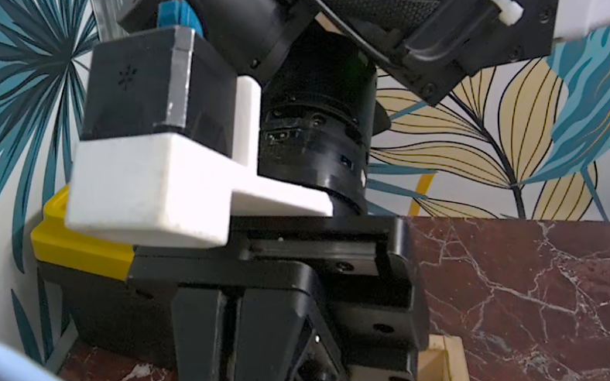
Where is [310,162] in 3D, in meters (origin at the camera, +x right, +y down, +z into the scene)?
(0.000, -0.011, 0.208)

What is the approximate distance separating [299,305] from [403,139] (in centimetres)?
66.5

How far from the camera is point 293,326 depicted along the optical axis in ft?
0.533

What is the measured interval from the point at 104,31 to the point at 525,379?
0.658 metres

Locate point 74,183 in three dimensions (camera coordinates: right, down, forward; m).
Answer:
(-0.055, -0.001, 0.114)

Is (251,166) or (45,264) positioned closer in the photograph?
(251,166)

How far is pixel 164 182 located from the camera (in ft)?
0.355

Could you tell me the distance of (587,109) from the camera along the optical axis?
768mm

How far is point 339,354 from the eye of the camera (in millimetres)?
197

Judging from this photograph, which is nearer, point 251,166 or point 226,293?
point 251,166

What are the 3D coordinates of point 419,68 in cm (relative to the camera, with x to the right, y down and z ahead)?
(4.3, -4.7, 22.4)

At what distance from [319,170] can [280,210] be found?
4.5 cm

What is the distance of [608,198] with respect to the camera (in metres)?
0.834

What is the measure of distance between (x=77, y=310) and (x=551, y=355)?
49.6cm

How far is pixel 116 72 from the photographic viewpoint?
0.117 m

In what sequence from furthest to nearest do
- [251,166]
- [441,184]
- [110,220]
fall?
1. [441,184]
2. [251,166]
3. [110,220]

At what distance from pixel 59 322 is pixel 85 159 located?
0.606 m

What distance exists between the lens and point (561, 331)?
2.054 ft

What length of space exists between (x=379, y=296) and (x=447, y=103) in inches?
24.81

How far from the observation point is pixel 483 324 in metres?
0.632

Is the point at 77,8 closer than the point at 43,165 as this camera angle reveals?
No

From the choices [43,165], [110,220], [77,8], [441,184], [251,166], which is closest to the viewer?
[110,220]

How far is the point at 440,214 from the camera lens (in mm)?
869
